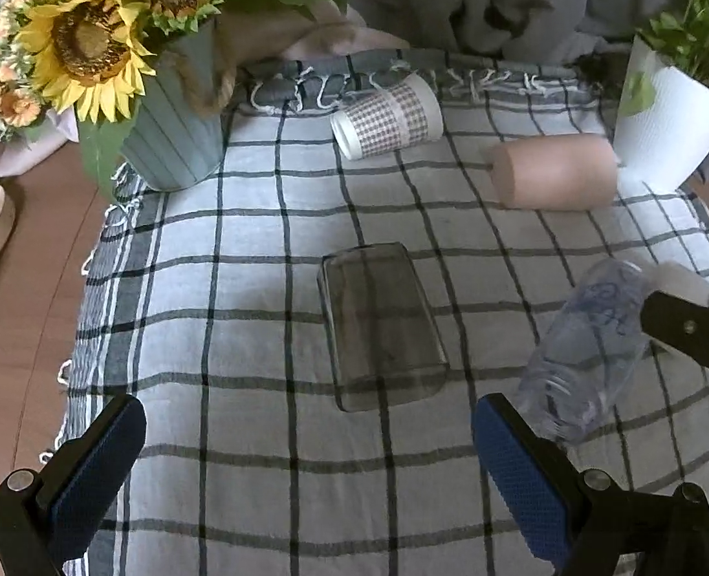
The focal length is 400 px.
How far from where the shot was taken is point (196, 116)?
1.005 ft

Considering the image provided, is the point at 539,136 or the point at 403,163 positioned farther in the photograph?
the point at 403,163

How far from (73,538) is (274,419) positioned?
19.4 centimetres

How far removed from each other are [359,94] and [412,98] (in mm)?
104

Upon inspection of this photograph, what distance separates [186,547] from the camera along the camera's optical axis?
19.6cm

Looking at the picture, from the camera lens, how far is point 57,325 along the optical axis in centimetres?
28.7

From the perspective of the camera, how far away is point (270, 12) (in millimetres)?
364

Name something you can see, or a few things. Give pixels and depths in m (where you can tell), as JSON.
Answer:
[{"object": "checked cloth", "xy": [248, 491], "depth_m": 0.220}, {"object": "pink cup", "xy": [556, 171], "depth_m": 0.299}, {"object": "smoky clear cup", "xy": [381, 326]}, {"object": "sunflower vase", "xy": [177, 136], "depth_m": 0.307}, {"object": "round worktop", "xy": [9, 394], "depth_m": 0.248}, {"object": "gingham paper cup", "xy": [387, 116], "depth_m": 0.339}]

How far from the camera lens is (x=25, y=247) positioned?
1.120 feet

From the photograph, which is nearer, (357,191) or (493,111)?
(357,191)

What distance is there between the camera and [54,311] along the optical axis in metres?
0.296

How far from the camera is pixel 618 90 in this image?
1.307ft

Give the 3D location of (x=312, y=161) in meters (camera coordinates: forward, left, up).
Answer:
(0.378, 0.040, 0.125)

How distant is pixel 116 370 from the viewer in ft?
0.855

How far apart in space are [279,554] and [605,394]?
0.706 feet

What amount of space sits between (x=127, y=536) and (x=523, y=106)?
587 millimetres

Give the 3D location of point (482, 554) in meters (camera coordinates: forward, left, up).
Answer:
(0.196, -0.084, -0.163)

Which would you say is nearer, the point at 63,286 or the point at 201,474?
the point at 201,474
